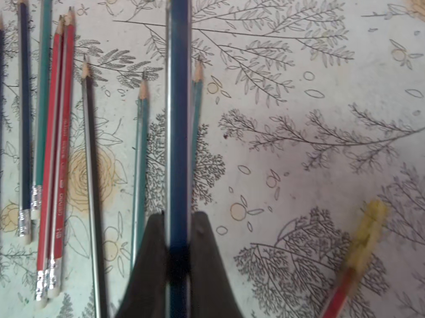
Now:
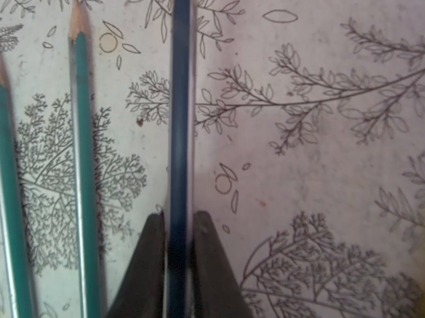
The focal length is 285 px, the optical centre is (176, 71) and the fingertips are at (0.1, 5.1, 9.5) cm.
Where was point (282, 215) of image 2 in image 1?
[304, 206]
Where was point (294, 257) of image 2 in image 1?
[309, 233]
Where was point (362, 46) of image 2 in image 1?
[359, 119]
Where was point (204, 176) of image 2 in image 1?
[260, 174]
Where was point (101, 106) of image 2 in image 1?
[203, 123]
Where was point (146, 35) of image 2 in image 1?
[235, 88]
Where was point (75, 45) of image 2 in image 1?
[196, 85]
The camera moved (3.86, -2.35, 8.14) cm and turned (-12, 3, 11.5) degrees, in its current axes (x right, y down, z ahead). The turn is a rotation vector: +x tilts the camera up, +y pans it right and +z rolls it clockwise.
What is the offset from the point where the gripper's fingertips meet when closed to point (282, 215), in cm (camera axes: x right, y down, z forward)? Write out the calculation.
Same point in image 1: (304, 206)
Lens distortion: small
Without the rotation = (304, 206) rotated by (12, -3, -11.5) degrees = (296, 113)
Disparity in y = 113 − 215 = -102 px
Pixels from centre = 113 − 71 = 42 px
Depth = (focal length × move down − pixels from centre × move ahead) ÷ disparity = (285 × (-2.35) − 42 × 8.14) ÷ (-102) = (-669.75 − 341.88) ÷ (-102) = -1011.63 ÷ (-102) = 9.9 cm
Right of the camera ≈ 3.7 cm
Down from the camera ≈ 4.7 cm
From the fingertips = (right, down, depth) − fingertips = (3.7, 4.7, 9.9) − (0.1, 5.1, 9.5) = (3.6, -0.4, 0.4) cm
Between the fingers? maybe
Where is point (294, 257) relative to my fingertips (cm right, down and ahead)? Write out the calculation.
Same point in image 1: (309, 233)
Lens distortion: small
Without the rotation = (309, 233) rotated by (12, -3, -11.5) degrees = (303, 135)
Disparity in y = 135 − 257 = -122 px
Pixels from centre = 135 − 71 = 64 px
Depth = (focal length × move down − pixels from centre × move ahead) ÷ disparity = (285 × (-2.35) − 64 × 8.14) ÷ (-122) = (-669.75 − 520.96) ÷ (-122) = -1190.71 ÷ (-122) = 9.8 cm
Right of the camera ≈ 4.1 cm
Down from the camera ≈ 6.0 cm
From the fingertips = (right, down, depth) − fingertips = (4.1, 6.0, 9.8) − (0.1, 5.1, 9.5) = (4.0, 0.9, 0.3) cm
Between the fingers? maybe
